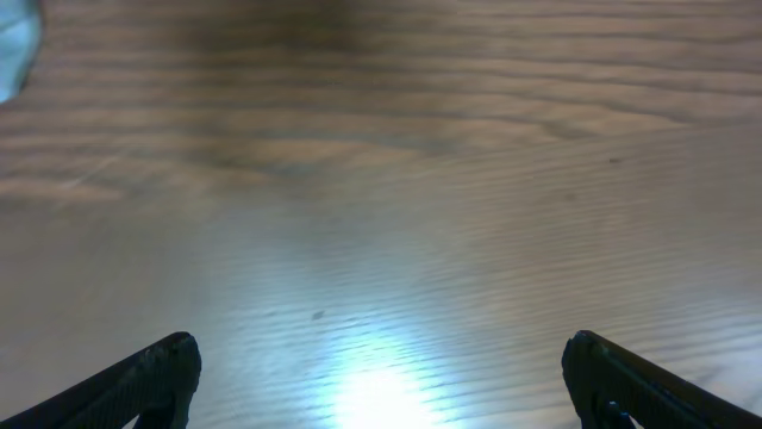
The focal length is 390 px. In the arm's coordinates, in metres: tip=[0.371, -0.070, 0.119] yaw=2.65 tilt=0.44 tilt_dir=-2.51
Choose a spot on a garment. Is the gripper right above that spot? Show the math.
Garment: pixel (17, 69)
Spot straight below the gripper: (337, 259)
Offset right in the image ≈ -0.150 m
Offset up in the image ≈ 0.094 m
Image right, in the arm's axes = (cos(yaw), sin(yaw)) = (cos(2.65), sin(2.65)) = (-0.882, 0.472)
Image up, in the arm's axes = (-sin(yaw), cos(yaw)) = (-0.472, -0.882)
Move = offset right × image right + offset up × image up = -0.150 × (-0.882, 0.472) + 0.094 × (-0.472, -0.882) = (0.088, -0.154) m
Goal = tip + move = (0.371, -0.070) + (0.088, -0.154) = (0.459, -0.224) m
Distance to move = √(0.088² + (-0.154)²) = 0.177 m
Lined up (within 0.02 m)? 0.177 ≥ 0.02, so no
